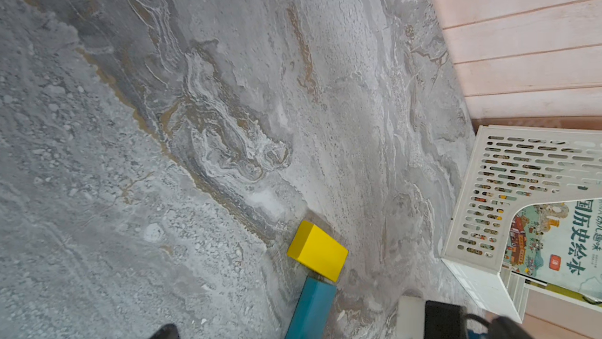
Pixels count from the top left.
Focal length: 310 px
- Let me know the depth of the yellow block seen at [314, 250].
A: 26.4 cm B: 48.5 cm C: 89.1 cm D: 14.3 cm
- A
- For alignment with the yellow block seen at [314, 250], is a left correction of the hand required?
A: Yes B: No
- A
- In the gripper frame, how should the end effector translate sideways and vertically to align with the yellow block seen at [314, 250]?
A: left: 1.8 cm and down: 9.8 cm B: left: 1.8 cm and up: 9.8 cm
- A
